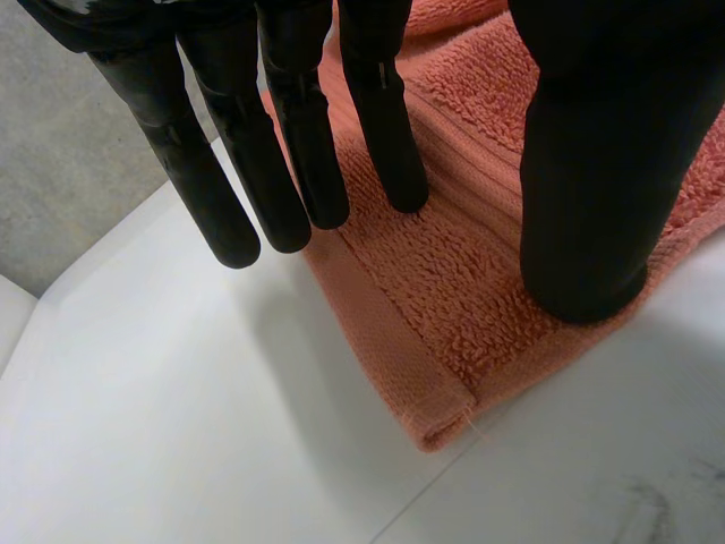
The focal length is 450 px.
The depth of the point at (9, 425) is 27.5 cm.
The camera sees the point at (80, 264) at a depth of 49.8 cm.
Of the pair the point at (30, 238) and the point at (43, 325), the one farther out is the point at (30, 238).
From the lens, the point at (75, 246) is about 53.2 cm away.
